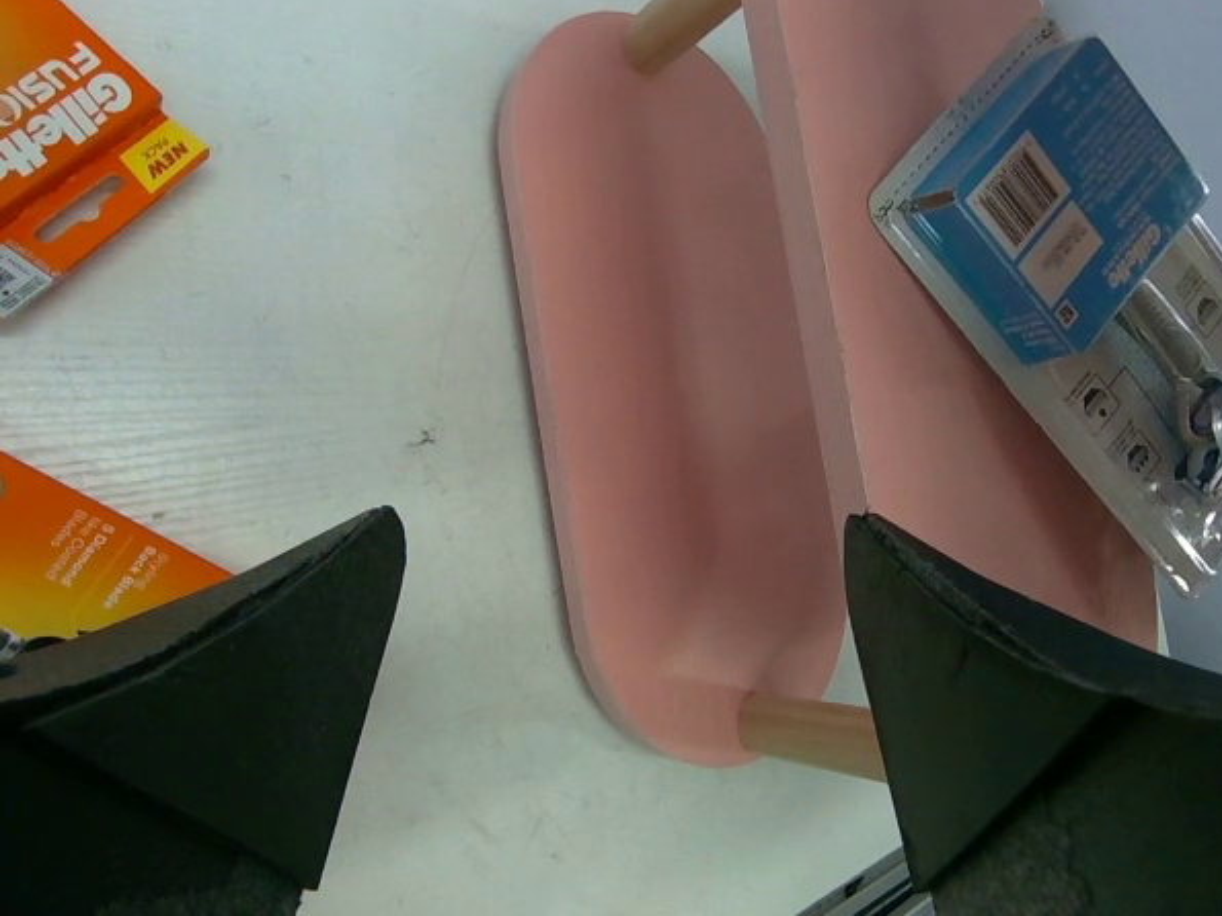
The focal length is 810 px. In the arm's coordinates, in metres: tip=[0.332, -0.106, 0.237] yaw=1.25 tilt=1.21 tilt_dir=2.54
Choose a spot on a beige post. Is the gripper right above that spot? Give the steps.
Beige post: at (701, 1)
Where the gripper would land: (317, 571)
Offset right in the picture ~ 0.123 m
Offset up in the picture ~ 0.271 m
Picture right, in the arm's axes = (cos(yaw), sin(yaw)) = (cos(1.25), sin(1.25)) = (0.315, 0.949)
Picture up, in the arm's axes = (-sin(yaw), cos(yaw)) = (-0.949, 0.315)
Move = offset right * picture right + offset up * picture up = 0.123 * (0.315, 0.949) + 0.271 * (-0.949, 0.315) = (-0.218, 0.202) m
Target = tip + move = (0.332, -0.106) + (-0.218, 0.202) = (0.114, 0.096) m
Length of the move = sqrt((-0.218)**2 + 0.202**2) = 0.297 m
Lined up (within 0.02 m)? 0.297 >= 0.02, so no
